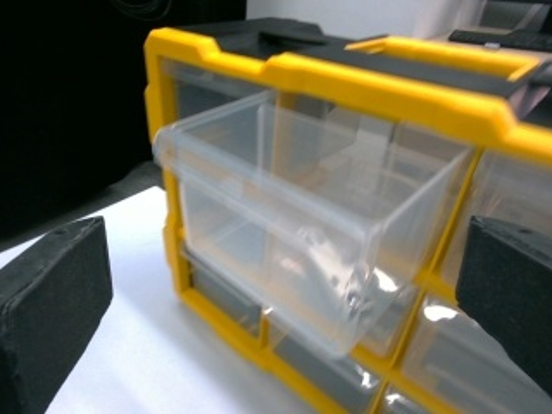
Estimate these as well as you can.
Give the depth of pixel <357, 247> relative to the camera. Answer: about 13 centimeters
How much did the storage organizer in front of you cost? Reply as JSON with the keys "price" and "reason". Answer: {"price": null, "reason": "I can't tell what the organizer cost from the photo, as no price is visible."}
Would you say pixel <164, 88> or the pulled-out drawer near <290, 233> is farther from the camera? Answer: pixel <164, 88>
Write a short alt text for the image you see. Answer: A clear drawer pulled out of a yellow and black storage organizer, seen between two dark gripper fingers.
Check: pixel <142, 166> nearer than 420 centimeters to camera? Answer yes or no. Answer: yes
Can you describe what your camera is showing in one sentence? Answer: A yellow-framed organizer with clear plastic drawers stands on a white surface, with one drawer pulled out between my two dark gripper fingers and a small shiny metallic item visible in it.
